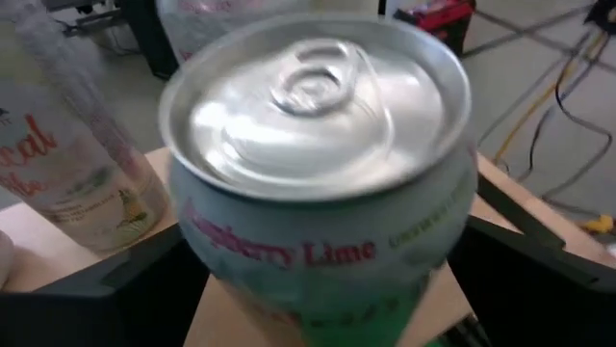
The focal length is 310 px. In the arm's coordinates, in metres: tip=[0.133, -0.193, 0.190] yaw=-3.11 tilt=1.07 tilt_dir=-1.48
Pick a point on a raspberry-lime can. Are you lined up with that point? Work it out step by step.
Raspberry-lime can: pixel (322, 173)
Spot straight below the gripper: (337, 226)
Offset right in the image ~ -0.003 m
Offset up in the image ~ -0.017 m, after correcting for the viewing angle (in raw pixels, the point is above the landing spot)
Image right, in the arm's axes = (cos(yaw), sin(yaw)) = (cos(-3.11), sin(-3.11)) = (-1.000, -0.032)
Image up, in the arm's axes = (-sin(yaw), cos(yaw)) = (0.032, -1.000)
Move = offset right * image right + offset up * image up = -0.003 * (-1.000, -0.032) + (-0.017) * (0.032, -1.000) = (0.002, 0.017) m
New position = tip + move = (0.133, -0.193) + (0.002, 0.017) = (0.135, -0.176) m
Length of the move = sqrt(0.002**2 + 0.017**2) = 0.017 m
Lined up (within 0.02 m)? 0.017 < 0.02, so yes
